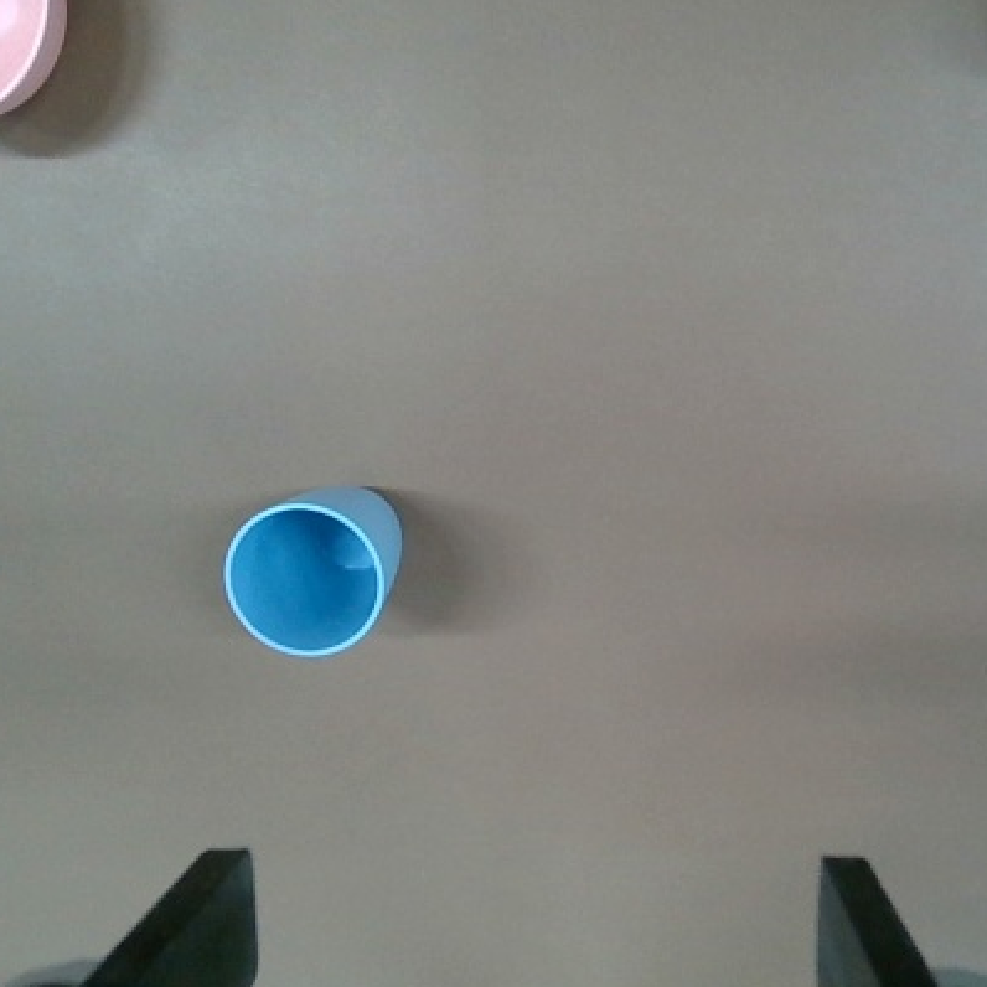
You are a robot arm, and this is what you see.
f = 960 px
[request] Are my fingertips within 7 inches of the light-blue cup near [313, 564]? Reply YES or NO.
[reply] NO.
